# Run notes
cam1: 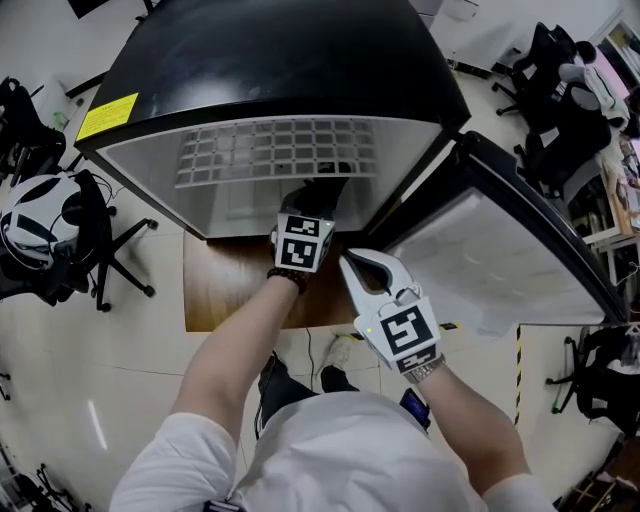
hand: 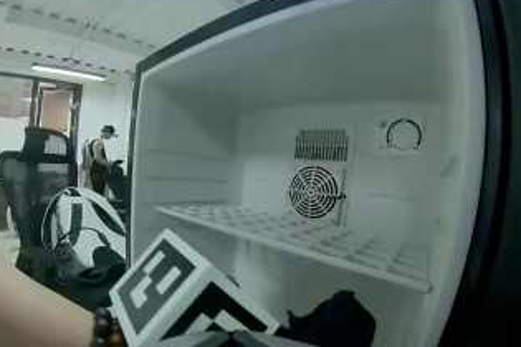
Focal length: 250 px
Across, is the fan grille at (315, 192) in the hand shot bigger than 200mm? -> no
